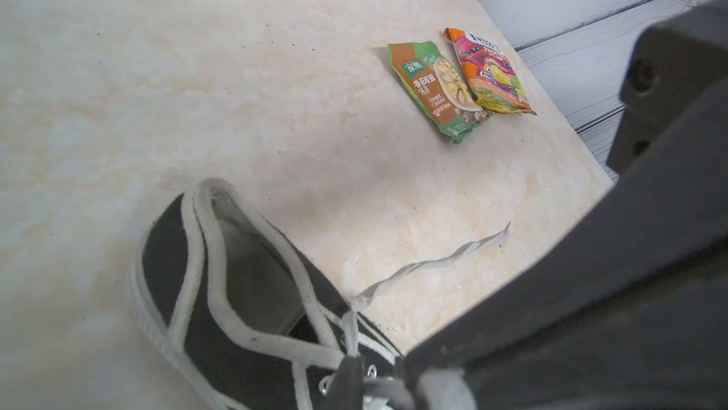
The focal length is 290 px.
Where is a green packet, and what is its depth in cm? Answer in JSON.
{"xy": [440, 91], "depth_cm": 38.4}
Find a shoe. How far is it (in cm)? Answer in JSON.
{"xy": [211, 290], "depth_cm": 11.4}
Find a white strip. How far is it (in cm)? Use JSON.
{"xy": [298, 372], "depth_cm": 11.2}
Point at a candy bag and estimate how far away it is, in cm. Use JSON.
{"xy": [495, 84], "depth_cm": 43.3}
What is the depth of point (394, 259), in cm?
25.5
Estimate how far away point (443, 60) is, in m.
0.43
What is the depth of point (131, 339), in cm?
15.8
